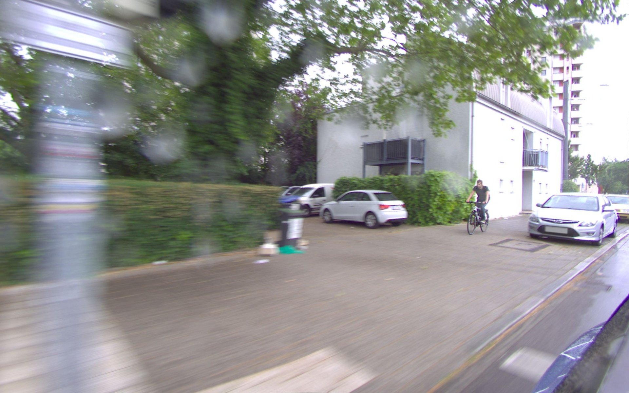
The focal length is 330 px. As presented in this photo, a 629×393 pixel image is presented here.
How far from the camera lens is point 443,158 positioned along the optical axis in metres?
15.7

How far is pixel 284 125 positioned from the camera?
22.8 meters

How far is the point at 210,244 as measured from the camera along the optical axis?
664 cm

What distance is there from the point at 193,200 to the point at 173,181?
2.30 ft

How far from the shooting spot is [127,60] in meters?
1.77

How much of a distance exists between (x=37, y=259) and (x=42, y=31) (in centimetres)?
463

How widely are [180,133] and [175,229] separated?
2892 mm

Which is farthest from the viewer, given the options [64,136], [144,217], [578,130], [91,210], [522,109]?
[578,130]

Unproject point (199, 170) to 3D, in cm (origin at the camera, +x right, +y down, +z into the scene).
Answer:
(-269, -53, 792)

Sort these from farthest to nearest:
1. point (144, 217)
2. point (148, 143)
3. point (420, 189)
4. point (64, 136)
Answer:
point (148, 143), point (64, 136), point (420, 189), point (144, 217)

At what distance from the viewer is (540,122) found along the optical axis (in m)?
21.1

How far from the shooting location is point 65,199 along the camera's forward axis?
497cm

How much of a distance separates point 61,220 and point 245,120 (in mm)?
4257

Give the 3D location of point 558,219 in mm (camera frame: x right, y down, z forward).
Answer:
(7128, 740, 9356)

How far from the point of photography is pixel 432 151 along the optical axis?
16135 millimetres

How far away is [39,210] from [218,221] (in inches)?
113

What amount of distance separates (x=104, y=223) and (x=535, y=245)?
1008 cm

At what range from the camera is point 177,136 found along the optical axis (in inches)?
306

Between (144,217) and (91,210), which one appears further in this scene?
(144,217)

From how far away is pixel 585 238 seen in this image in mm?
9071

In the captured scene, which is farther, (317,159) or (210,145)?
(317,159)

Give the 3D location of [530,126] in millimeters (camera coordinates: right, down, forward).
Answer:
(13777, -3957, 20304)

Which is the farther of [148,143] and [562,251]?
[148,143]
